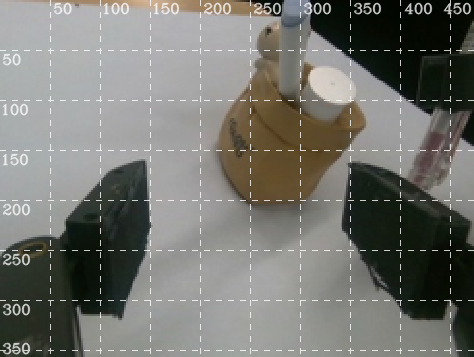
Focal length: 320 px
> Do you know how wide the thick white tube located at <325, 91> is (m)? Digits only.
0.022
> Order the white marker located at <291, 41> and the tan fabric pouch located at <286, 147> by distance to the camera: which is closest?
white marker
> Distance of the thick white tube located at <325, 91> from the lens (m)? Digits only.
0.165
